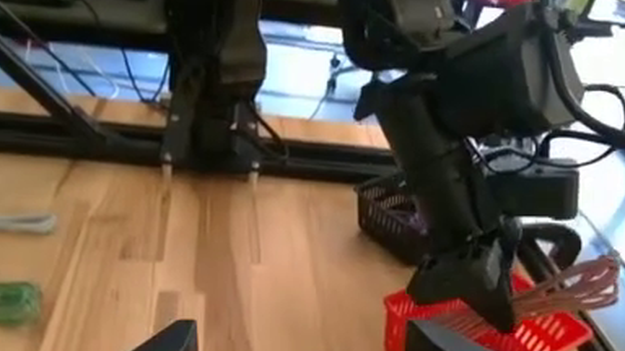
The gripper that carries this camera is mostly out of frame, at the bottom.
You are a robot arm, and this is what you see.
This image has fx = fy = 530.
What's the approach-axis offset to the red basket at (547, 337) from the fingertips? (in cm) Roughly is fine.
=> Roughly 31 cm
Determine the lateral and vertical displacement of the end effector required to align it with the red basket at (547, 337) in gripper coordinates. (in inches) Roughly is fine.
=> 10 in to the right; 7 in down
